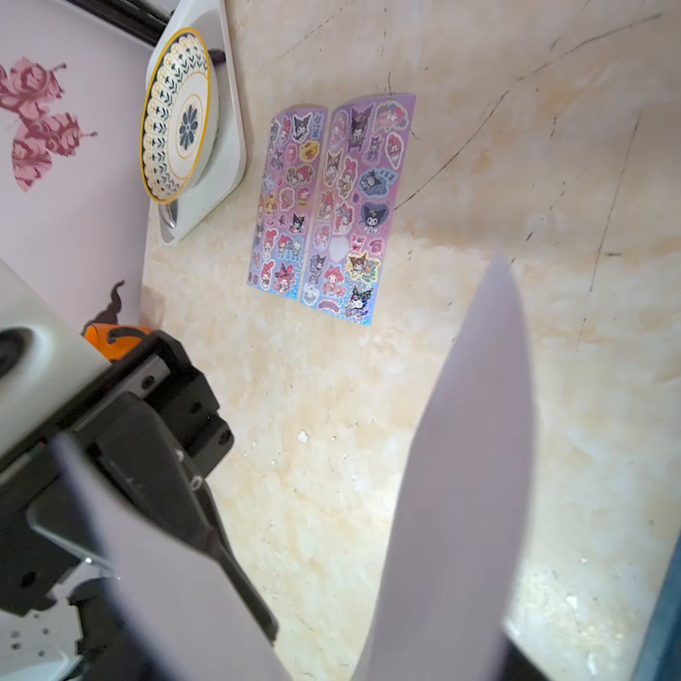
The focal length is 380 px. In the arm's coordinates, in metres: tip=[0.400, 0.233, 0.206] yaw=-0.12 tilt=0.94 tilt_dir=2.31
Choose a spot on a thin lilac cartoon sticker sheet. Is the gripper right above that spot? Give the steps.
Thin lilac cartoon sticker sheet: pixel (293, 159)
Going straight down, the gripper lands at: (538, 442)
Offset right in the picture ≈ -0.203 m
Offset up in the picture ≈ 0.231 m
Picture right, in the arm's axes = (cos(yaw), sin(yaw)) = (cos(-0.12), sin(-0.12)) = (0.993, -0.120)
Picture up, in the arm's axes = (-sin(yaw), cos(yaw)) = (0.120, 0.993)
Move = offset right · picture right + offset up · picture up = -0.203 · (0.993, -0.120) + 0.231 · (0.120, 0.993) = (-0.174, 0.254) m
New position = tip + move = (0.400, 0.233) + (-0.174, 0.254) = (0.226, 0.487) m
Length of the move = √((-0.174)² + 0.254²) = 0.308 m
Lined up (within 0.02 m)? 0.308 ≥ 0.02, so no
